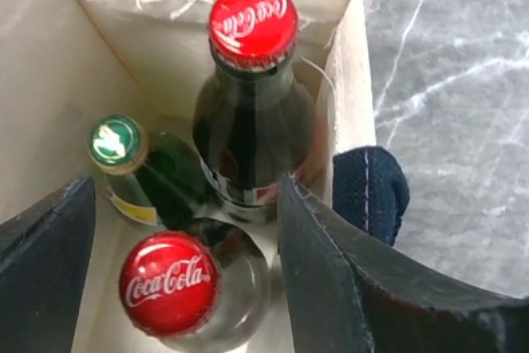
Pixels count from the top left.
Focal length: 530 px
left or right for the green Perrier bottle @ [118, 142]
Left.

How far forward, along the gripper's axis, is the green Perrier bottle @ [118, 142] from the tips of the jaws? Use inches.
2.8 in.

